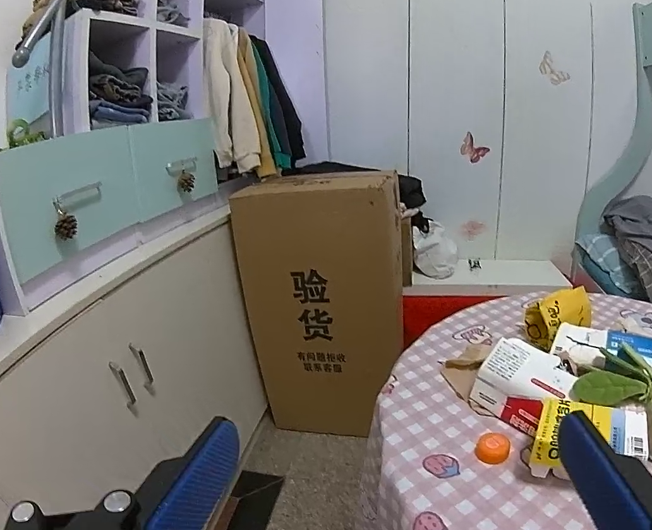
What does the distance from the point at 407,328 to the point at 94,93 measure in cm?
127.6

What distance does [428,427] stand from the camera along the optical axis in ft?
1.066

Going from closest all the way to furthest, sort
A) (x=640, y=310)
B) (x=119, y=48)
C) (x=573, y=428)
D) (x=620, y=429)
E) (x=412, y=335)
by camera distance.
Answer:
(x=573, y=428) < (x=620, y=429) < (x=640, y=310) < (x=119, y=48) < (x=412, y=335)

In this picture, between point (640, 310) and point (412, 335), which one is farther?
point (412, 335)

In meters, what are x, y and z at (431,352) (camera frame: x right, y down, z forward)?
(0.124, 0.104, 0.442)

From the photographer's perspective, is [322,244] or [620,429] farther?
[322,244]

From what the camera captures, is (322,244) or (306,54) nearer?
(322,244)

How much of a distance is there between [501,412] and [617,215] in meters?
1.414

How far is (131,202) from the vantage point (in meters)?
0.824

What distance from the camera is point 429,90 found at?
144.3 centimetres

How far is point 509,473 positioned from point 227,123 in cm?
114.2

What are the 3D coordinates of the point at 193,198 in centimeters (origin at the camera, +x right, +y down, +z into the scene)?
(-38.1, -19.4, 105.8)

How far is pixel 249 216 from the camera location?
1.038m

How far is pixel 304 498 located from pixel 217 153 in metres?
1.059

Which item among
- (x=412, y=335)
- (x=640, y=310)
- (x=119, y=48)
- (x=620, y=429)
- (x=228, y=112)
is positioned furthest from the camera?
(x=412, y=335)

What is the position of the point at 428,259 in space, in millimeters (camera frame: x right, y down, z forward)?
(387, -24, 1448)

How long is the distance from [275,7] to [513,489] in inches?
69.06

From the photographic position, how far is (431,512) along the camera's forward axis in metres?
0.235

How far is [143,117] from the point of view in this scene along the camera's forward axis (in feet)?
2.791

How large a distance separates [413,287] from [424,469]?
1.164 meters

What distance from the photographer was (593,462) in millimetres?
69

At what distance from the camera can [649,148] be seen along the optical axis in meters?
1.206

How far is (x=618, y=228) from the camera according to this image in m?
1.198
